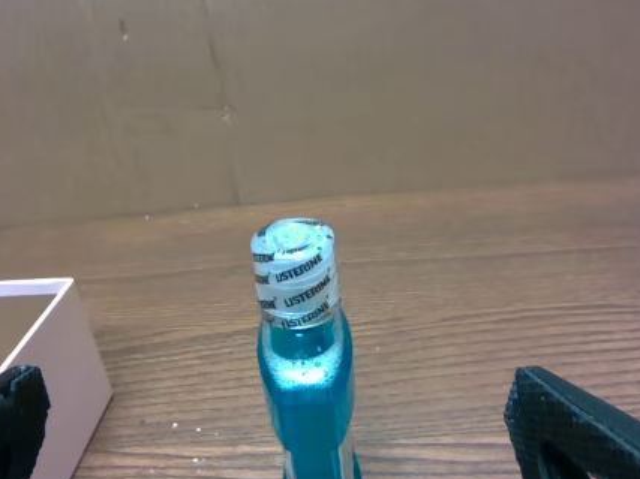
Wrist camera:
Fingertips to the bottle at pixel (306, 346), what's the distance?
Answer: About 83 mm.
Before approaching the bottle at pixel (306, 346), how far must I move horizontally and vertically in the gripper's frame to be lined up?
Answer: Right by 13 mm / down by 44 mm.
